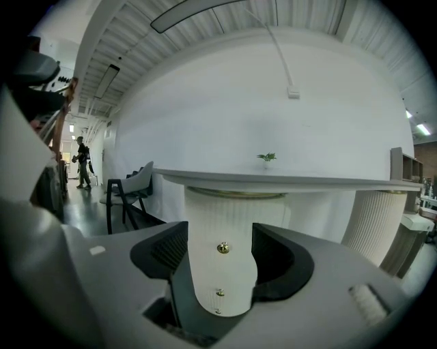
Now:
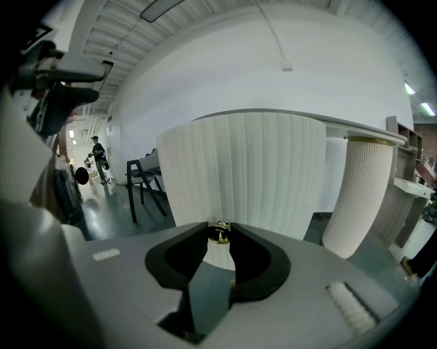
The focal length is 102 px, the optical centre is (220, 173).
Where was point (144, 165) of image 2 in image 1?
[126, 187]
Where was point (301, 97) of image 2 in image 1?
[307, 129]
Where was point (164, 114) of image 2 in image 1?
[158, 132]
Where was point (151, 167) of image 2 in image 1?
[134, 190]
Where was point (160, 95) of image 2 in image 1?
[157, 110]
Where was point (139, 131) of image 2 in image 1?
[132, 144]
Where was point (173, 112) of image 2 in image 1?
[167, 132]
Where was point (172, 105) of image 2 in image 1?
[167, 124]
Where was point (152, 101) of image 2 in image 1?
[149, 115]
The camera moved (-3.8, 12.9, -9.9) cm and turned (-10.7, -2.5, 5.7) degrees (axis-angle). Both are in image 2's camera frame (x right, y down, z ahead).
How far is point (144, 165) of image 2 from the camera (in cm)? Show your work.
Match in image 1: (126, 187)
Lens distortion: too large to triangulate
Depth ~ 78.2 cm
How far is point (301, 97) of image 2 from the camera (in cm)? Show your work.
Match in image 1: (307, 129)
Lens distortion: too large to triangulate
Depth ~ 54.3 cm
